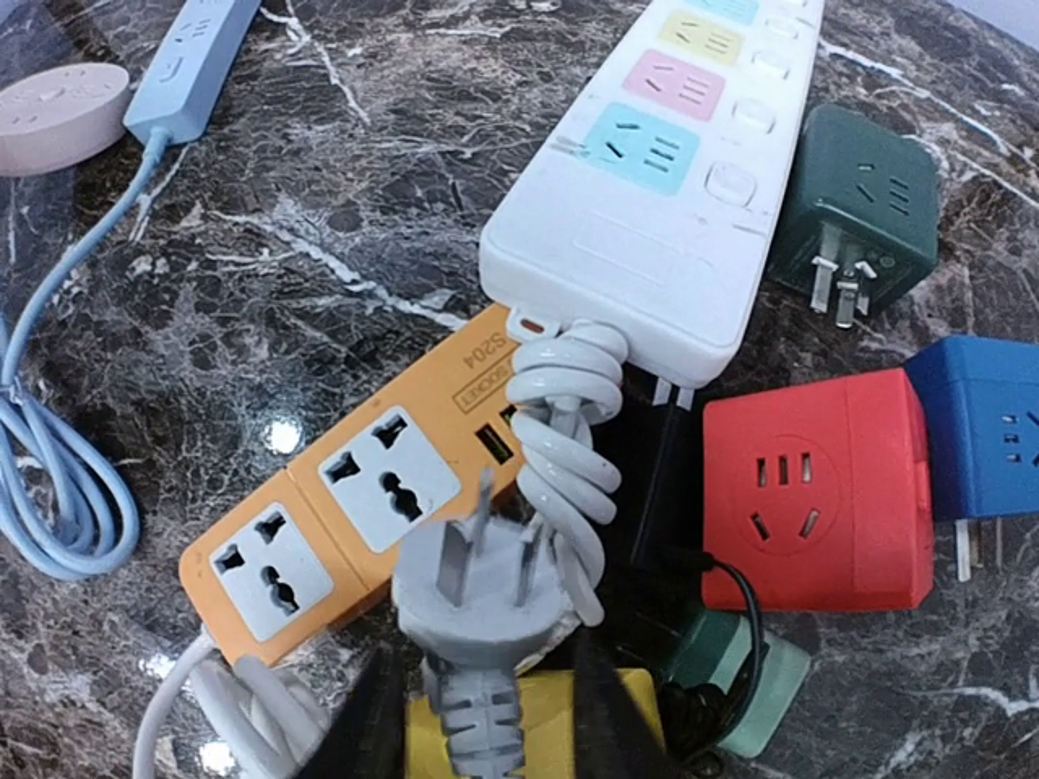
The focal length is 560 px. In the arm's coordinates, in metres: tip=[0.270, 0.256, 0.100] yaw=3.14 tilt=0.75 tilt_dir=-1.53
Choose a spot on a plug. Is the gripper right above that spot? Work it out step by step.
Plug: at (856, 234)
Where the gripper would land: (506, 673)
Offset right in the image ≈ 0.117 m
Offset up in the image ≈ 0.118 m
Image right, in the arm's axes = (cos(yaw), sin(yaw)) = (cos(3.14), sin(3.14)) = (-1.000, 0.002)
Image up, in the arm's axes = (-sin(yaw), cos(yaw)) = (-0.002, -1.000)
Move = offset right · image right + offset up · image up = 0.117 · (-1.000, 0.002) + 0.118 · (-0.002, -1.000) = (-0.117, -0.118) m
New position = tip + move = (0.270, 0.256) + (-0.117, -0.118) = (0.153, 0.138) m
Distance to move = √((-0.117)² + (-0.118)²) = 0.166 m
Lined up (within 0.02 m)? 0.166 ≥ 0.02, so no
